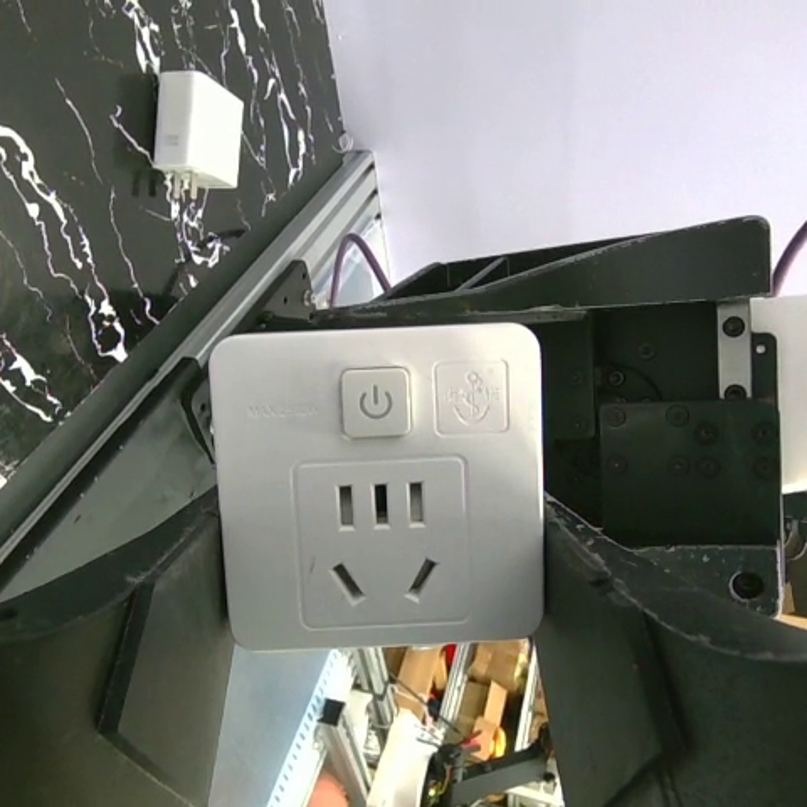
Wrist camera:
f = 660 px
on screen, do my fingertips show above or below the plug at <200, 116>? below
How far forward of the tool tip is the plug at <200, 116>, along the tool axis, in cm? 30.9
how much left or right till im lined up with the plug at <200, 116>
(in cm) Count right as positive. -11.9
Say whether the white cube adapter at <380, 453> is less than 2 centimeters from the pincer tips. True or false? false
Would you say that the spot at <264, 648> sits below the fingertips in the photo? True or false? true
